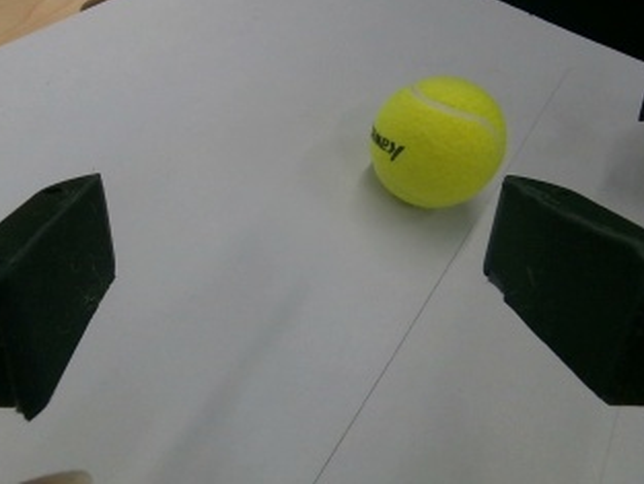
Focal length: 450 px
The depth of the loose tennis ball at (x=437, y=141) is 20.4 centimetres.
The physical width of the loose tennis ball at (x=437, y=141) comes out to 6.2 centimetres.
